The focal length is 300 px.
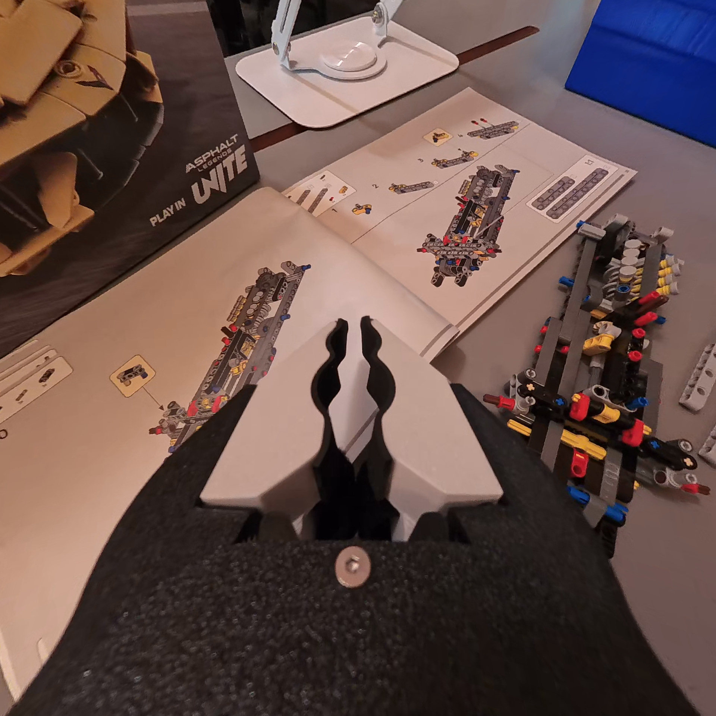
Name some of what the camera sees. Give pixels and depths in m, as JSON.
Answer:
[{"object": "blue bin", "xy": [655, 66], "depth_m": 0.283}, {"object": "chassis", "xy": [604, 364], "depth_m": 0.186}, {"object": "open instruction booklet", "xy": [271, 294], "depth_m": 0.205}]

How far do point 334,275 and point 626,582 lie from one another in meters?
0.230

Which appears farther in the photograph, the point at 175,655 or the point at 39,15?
the point at 39,15

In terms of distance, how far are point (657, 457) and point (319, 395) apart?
180 mm

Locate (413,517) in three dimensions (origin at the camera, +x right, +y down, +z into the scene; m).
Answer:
(0.013, 0.039, 0.072)

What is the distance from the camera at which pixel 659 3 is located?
25.6 cm

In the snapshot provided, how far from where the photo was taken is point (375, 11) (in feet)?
1.163

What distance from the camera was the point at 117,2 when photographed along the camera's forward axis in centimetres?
14.6

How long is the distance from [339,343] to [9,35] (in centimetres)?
19.4

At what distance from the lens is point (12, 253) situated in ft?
0.548

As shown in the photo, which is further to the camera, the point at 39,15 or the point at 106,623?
the point at 39,15

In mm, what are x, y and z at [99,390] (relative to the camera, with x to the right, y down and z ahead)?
(-159, 20, 185)

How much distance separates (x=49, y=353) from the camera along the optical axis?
0.194m

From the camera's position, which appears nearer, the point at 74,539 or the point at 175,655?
the point at 175,655

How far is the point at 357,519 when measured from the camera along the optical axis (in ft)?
0.519

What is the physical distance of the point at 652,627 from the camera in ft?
0.466

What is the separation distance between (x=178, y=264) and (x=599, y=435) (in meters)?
0.291

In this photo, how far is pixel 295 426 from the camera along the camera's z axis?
81 millimetres
